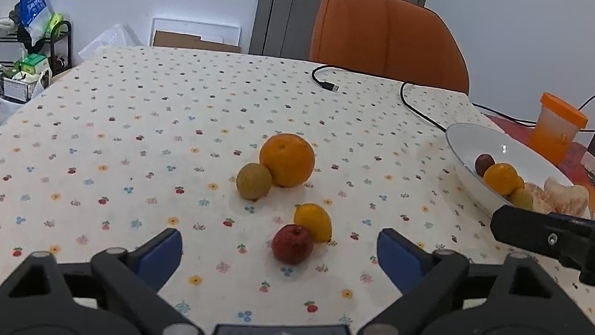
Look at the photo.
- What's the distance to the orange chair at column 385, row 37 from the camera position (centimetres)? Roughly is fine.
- That's 75 centimetres.
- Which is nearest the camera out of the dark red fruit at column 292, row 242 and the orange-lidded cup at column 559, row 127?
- Going with the dark red fruit.
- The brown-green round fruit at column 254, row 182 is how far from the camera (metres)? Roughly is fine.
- Approximately 0.24 metres.
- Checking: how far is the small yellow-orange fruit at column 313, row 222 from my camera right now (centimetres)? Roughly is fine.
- About 21 centimetres from the camera.
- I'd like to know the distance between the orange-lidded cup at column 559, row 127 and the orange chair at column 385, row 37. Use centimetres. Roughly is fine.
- That's roughly 45 centimetres.
